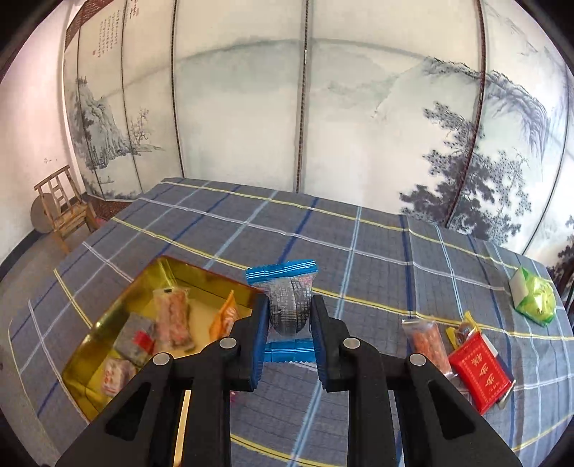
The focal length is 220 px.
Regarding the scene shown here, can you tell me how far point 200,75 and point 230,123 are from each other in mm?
221

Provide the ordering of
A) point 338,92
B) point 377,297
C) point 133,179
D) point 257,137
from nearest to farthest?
1. point 377,297
2. point 338,92
3. point 257,137
4. point 133,179

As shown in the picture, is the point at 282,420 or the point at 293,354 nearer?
the point at 293,354

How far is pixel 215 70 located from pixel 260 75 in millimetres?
168

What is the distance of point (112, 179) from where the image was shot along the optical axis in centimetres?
108.9

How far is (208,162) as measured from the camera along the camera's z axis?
29.56 inches

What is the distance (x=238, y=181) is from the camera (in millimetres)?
760

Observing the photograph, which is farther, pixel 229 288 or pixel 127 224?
pixel 127 224

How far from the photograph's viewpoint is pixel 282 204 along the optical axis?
496 millimetres

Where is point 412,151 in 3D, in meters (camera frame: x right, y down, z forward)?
(0.342, -0.253, 0.499)

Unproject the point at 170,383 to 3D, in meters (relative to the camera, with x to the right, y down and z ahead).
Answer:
(-0.038, 0.046, 0.054)

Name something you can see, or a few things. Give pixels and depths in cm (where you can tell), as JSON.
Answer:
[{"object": "red packet", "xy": [481, 374]}, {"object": "blue-ended candy", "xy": [287, 298], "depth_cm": 11.2}, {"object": "tabletop", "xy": [377, 258], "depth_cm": 36.4}, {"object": "open tin", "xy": [118, 309], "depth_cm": 21.0}, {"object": "green packet", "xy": [536, 298]}, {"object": "orange snack packet", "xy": [427, 341], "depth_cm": 21.8}]

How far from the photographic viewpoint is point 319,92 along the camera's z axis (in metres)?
0.497

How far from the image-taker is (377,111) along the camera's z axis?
1.560 feet

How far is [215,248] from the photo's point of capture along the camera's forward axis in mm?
371

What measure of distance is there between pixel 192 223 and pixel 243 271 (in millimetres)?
184

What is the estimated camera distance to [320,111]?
533 millimetres

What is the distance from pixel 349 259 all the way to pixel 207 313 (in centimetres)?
23.8
